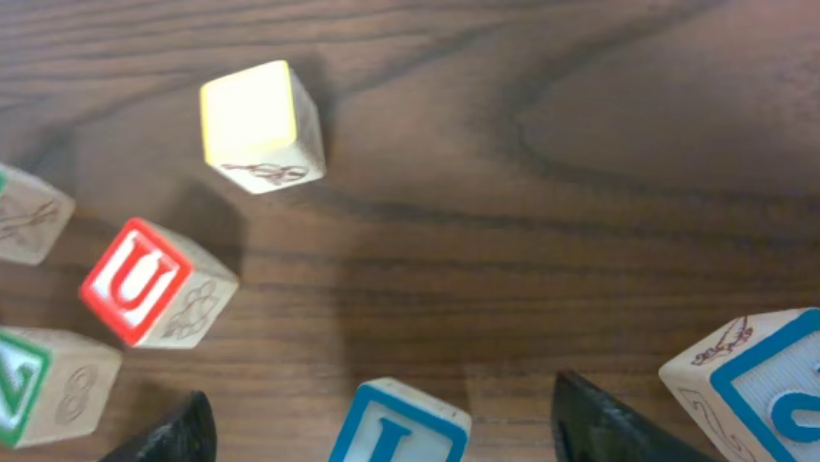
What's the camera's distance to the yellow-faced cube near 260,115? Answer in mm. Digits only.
145

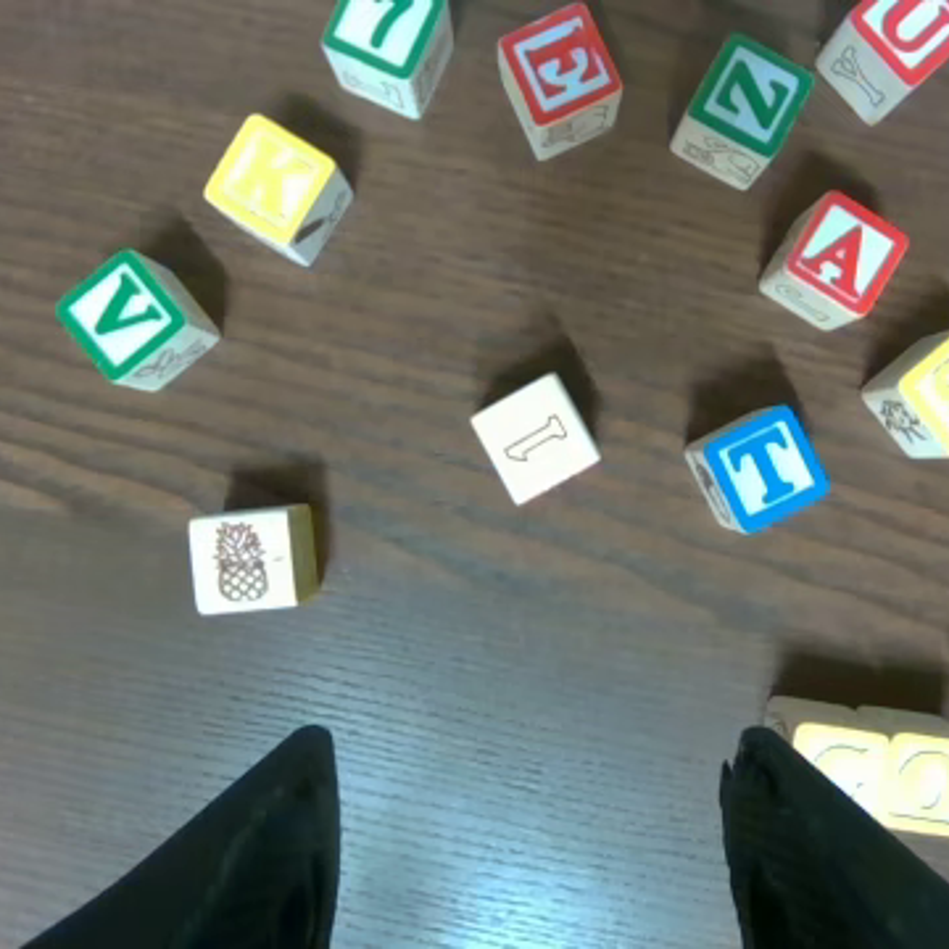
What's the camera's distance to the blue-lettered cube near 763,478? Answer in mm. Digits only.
259

